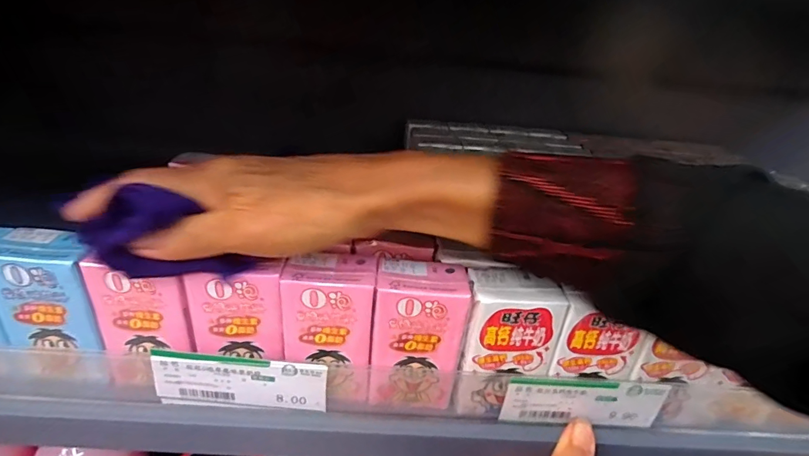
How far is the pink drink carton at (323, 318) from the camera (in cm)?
24.9
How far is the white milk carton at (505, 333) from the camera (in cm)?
24.8
